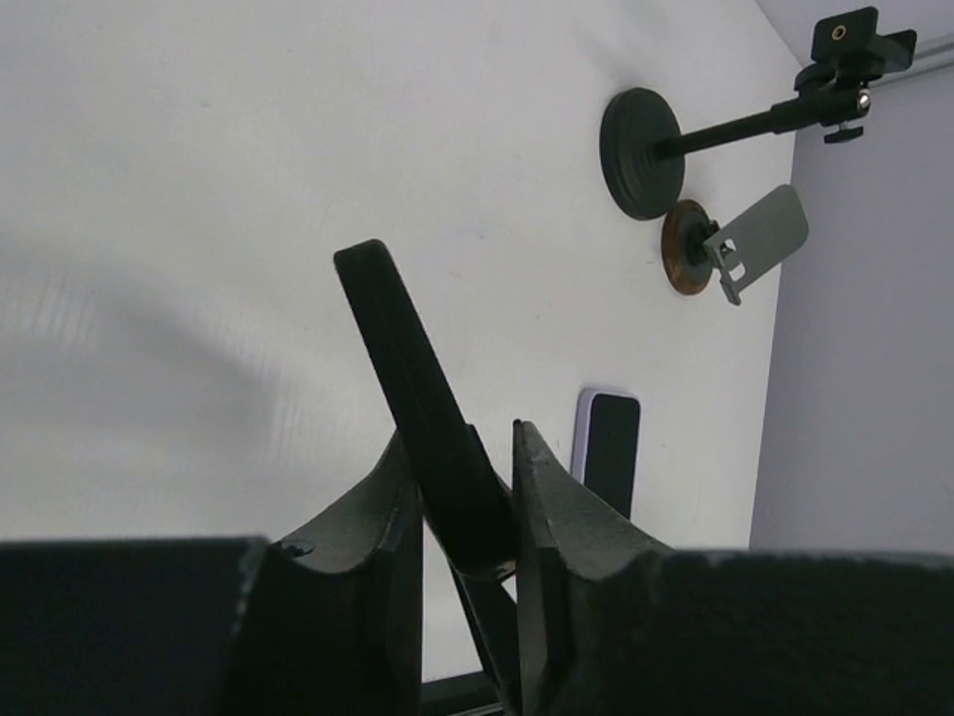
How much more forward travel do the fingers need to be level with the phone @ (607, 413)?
19.5 cm
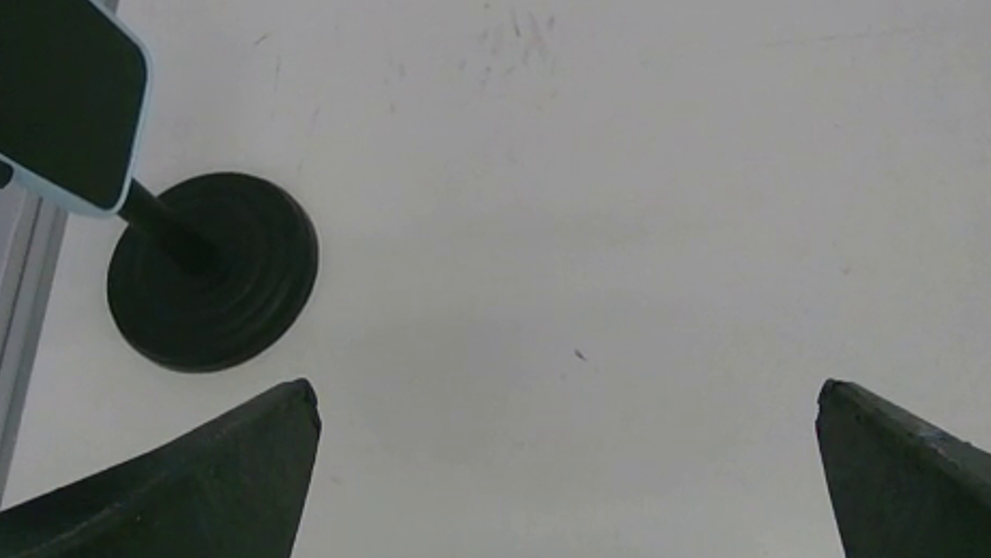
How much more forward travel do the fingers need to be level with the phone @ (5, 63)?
14.7 cm
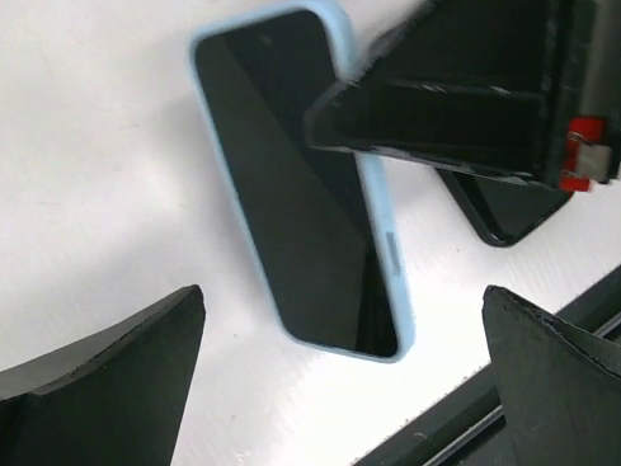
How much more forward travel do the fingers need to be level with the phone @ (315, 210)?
6.1 cm
